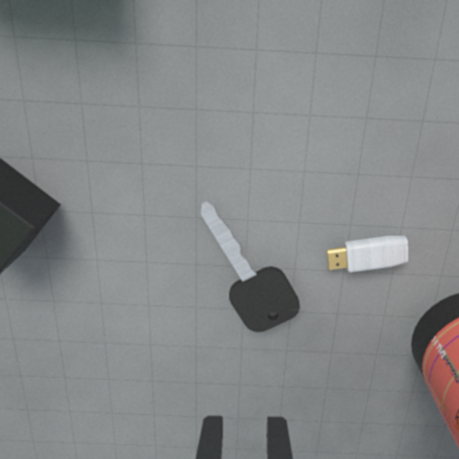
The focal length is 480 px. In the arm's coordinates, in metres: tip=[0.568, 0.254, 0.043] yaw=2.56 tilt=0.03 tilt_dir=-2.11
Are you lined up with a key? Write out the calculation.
Key: pixel (252, 284)
Going straight down, the gripper lands at: (247, 283)
Gap right in the image ≈ 0.002 m
Gap up in the image ≈ -0.001 m
Image right, in the arm's axes = (cos(yaw), sin(yaw)) = (cos(2.56), sin(2.56)) = (-0.836, 0.549)
Image up, in the arm's axes = (-sin(yaw), cos(yaw)) = (-0.549, -0.836)
Move = gap right * image right + gap up * image up = 0.002 * (-0.836, 0.549) + (-0.001) * (-0.549, -0.836) = (-0.001, 0.002) m
New position = tip + move = (0.568, 0.254) + (-0.001, 0.002) = (0.567, 0.256) m
Length of the move = sqrt((-0.001)^2 + 0.002^2) = 0.002 m
Lined up (within 0.02 m)? 0.002 < 0.02, so yes
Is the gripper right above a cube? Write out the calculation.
Cube: pixel (7, 215)
Going straight down, the gripper lands at: (247, 283)
Gap right in the image ≈ -0.075 m
Gap up in the image ≈ 0.032 m
Image right, in the arm's axes = (cos(yaw), sin(yaw)) = (cos(2.56), sin(2.56)) = (-0.836, 0.549)
Image up, in the arm's axes = (-sin(yaw), cos(yaw)) = (-0.549, -0.836)
Move = gap right * image right + gap up * image up = -0.075 * (-0.836, 0.549) + 0.032 * (-0.549, -0.836) = (0.045, -0.068) m
New position = tip + move = (0.568, 0.254) + (0.045, -0.068) = (0.613, 0.186) m
Length of the move = sqrt(0.045^2 + (-0.068)^2) = 0.082 m
Lined up (within 0.02 m)? 0.082 >= 0.02, so no
